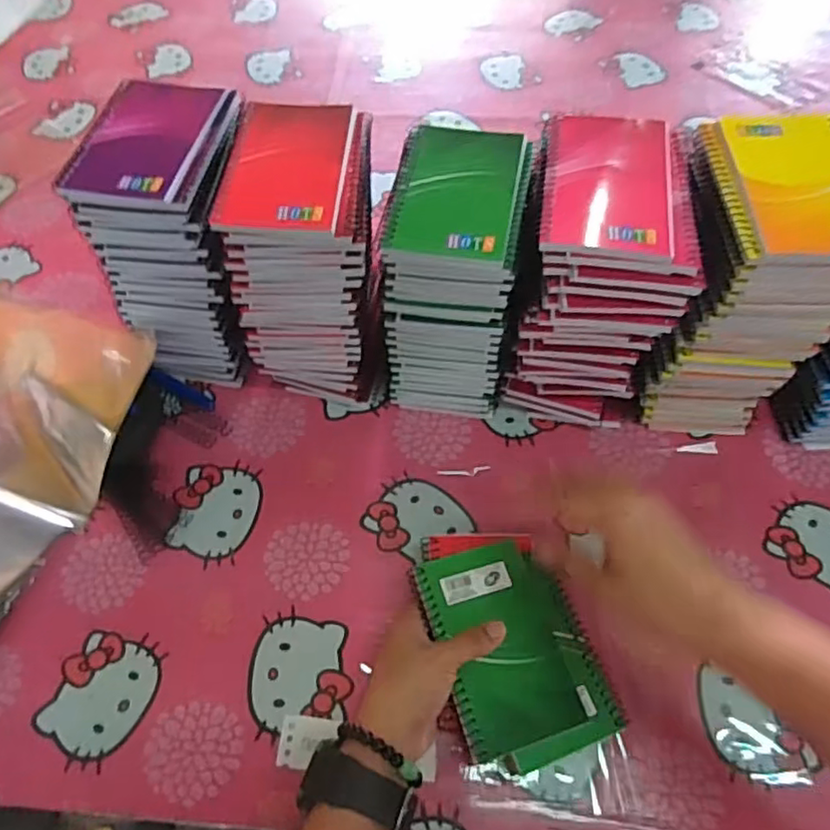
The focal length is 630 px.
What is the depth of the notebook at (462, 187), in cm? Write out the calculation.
Edges: (393, 188), (519, 201)
Real size ≈ 8.9 cm
Size in pixels = √((519 - 393)² + (201 - 188)²) = 127 px
Distance from the camera = focal length × real size / size in pixels = 630 × 8.9 / 127 = 44.1 cm
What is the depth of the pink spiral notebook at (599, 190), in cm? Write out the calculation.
Edges: (608, 117), (608, 259)
Real size ≈ 9.6 cm
Size in pixels = 259 - 117 = 142 px
Distance from the camera = focal length × real size / size in pixels = 630 × 9.6 / 142 = 42.6 cm
